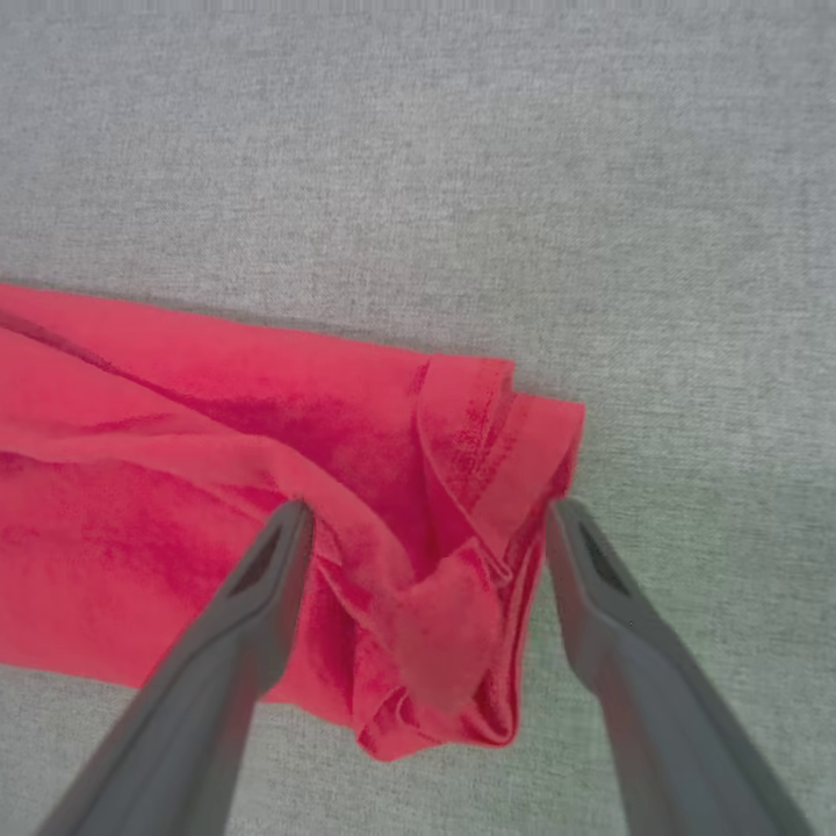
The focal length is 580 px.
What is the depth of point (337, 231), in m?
0.17
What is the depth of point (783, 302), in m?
0.15
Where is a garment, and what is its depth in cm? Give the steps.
Position in the image: (22, 465)
Opposite edges: (67, 674), (131, 303)
Span in the image = sqrt((131 - 67)^2 + (674 - 303)^2) = 376 px
Actual span ≈ 10.6 cm
Depth = focal length * actual span / span in the image = 580 * 10.6 / 376 = 16.4 cm
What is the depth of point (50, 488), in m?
0.17
